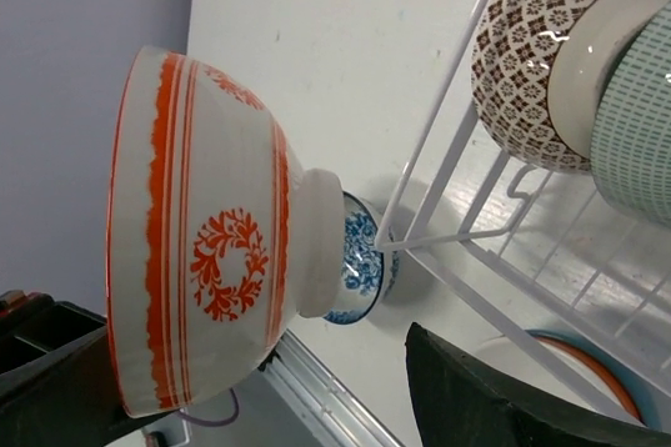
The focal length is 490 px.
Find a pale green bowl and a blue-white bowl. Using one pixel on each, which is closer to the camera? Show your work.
Pale green bowl: at (630, 151), depth: about 17.8 cm
Blue-white bowl: at (369, 271), depth: about 46.1 cm
Compare the depths: 17.8 < 46.1
Closer to the camera: pale green bowl
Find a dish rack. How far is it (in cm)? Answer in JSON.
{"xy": [539, 227], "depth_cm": 33.6}
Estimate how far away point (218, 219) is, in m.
0.112
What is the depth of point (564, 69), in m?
0.189
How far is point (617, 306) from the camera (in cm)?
30.3
